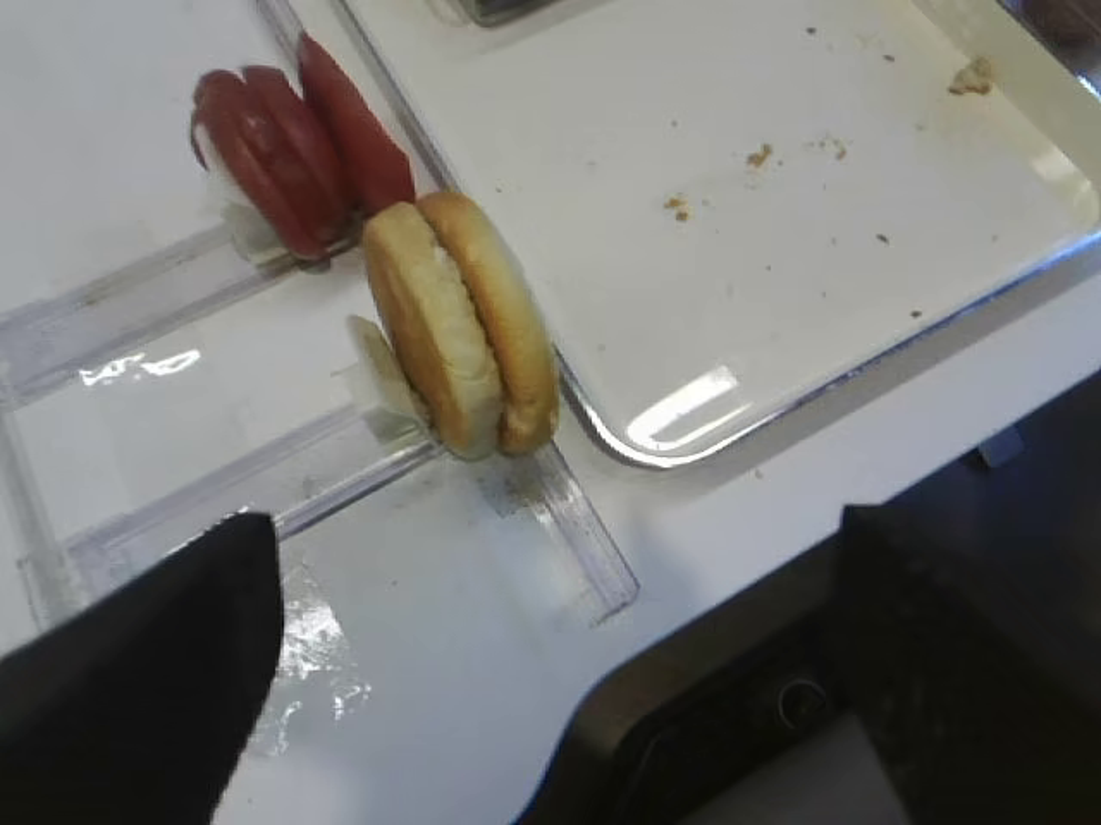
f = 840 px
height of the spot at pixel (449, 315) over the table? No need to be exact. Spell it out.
eighty-five millimetres
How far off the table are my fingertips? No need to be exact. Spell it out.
one hundred eighty-two millimetres
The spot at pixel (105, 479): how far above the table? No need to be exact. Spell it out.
zero millimetres
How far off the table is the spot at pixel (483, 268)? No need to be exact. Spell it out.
ninety-two millimetres
